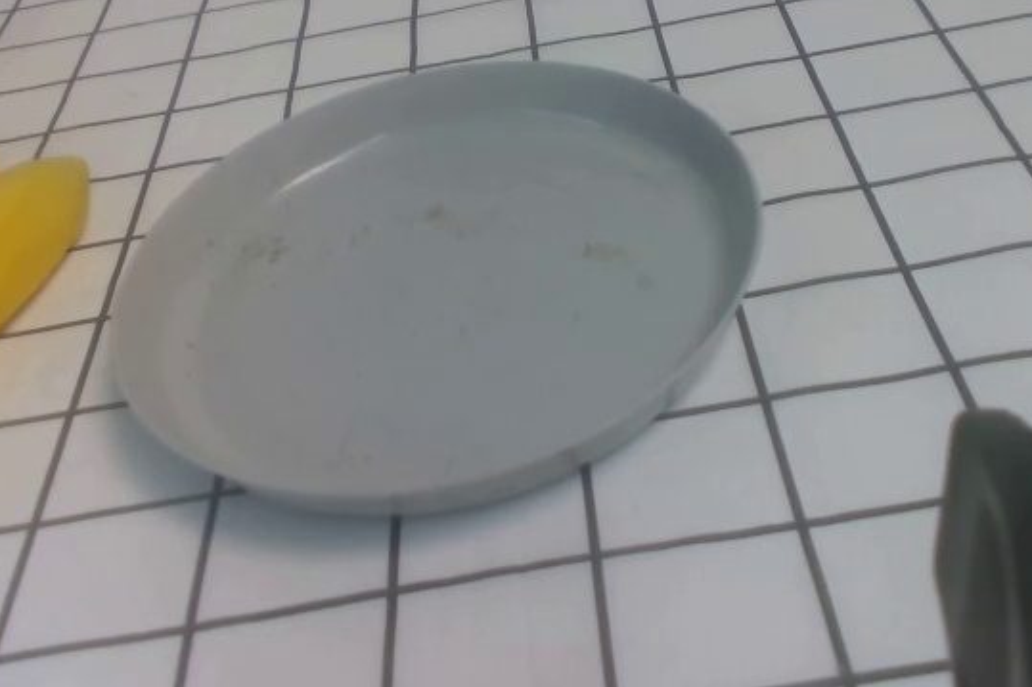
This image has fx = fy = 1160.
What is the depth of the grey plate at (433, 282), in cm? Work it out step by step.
Actual size ≈ 18.8 cm
Edge pixels: (114, 378), (760, 206)
Size in the image = √((760 − 114)² + (378 − 206)²) = 669 px
Distance from the camera = focal length × actual size ÷ size in the image = 1160 × 18.8 ÷ 669 = 32.6 cm
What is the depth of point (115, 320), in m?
0.336
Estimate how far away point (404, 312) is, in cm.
34.5
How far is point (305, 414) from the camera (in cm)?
31.8
